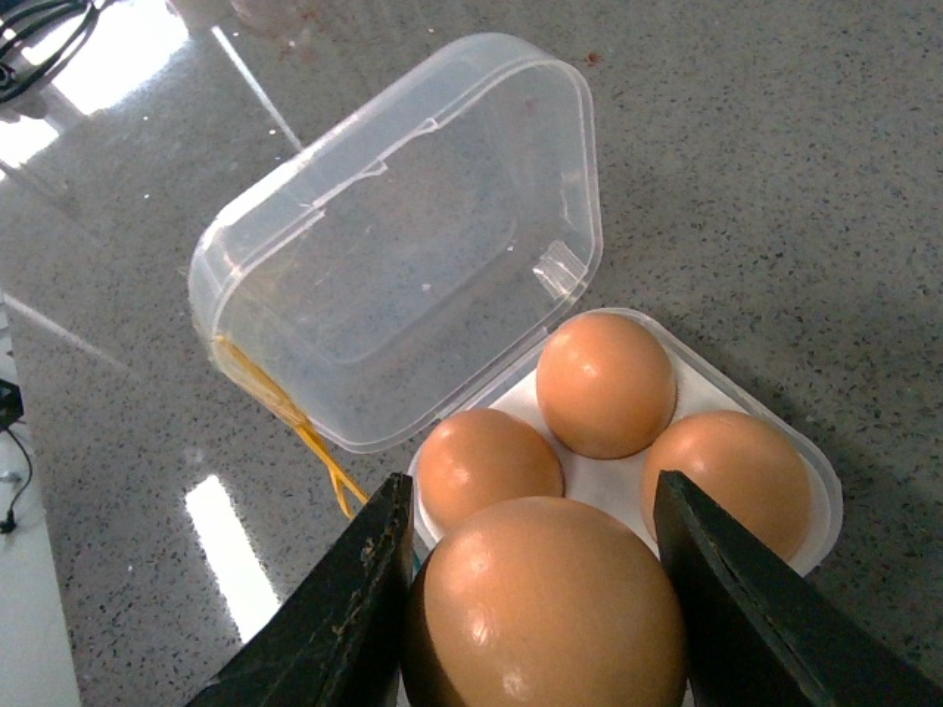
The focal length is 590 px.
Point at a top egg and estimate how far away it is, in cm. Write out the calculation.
Pixel: (607, 386)
Edge pixels: (606, 312), (606, 458)
Size in the image = 458 - 312 = 146 px
Actual size ~ 4.4 cm
Depth = focal length * actual size / size in the image = 590 * 4.4 / 146 = 17.8 cm
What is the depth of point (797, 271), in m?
0.22
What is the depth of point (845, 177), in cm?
23.6
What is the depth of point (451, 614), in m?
0.08
